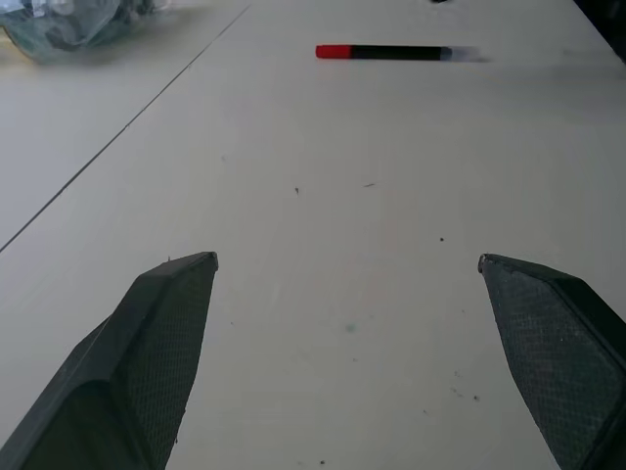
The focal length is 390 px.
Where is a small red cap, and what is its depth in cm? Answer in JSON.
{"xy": [331, 51], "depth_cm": 33.9}
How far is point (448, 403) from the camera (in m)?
0.13
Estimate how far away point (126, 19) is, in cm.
38.8
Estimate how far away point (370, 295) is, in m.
0.17
